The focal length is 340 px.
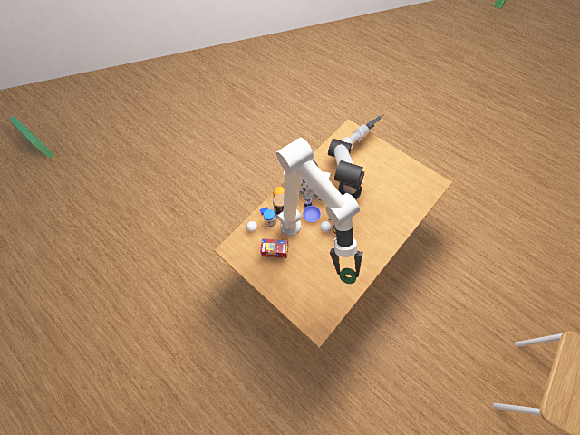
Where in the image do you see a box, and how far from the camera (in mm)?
[275, 248], 1647 mm

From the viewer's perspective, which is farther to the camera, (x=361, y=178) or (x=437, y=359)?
(x=437, y=359)

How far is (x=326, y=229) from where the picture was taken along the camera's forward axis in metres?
1.706

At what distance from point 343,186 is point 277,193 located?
0.354 metres

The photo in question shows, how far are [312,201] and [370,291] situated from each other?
0.788 meters

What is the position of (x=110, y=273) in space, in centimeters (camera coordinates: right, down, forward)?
(-126.3, 39.1, 236.9)

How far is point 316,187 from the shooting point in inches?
43.48

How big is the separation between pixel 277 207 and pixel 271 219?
0.243 feet

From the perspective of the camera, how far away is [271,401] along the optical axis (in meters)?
1.963

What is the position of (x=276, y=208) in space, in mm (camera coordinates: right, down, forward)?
(-68, -44, 1741)

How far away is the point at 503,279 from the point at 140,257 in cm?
246.0

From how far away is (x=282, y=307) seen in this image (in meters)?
1.596

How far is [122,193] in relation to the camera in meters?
2.651

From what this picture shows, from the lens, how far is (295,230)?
67.91 inches

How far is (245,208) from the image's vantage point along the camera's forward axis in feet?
8.277

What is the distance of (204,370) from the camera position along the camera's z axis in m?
2.058

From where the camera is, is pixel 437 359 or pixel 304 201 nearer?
pixel 304 201

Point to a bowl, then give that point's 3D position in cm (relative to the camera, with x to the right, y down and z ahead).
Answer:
[311,213], at (11.3, -2.2, 179.6)

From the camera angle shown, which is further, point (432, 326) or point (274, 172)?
point (274, 172)
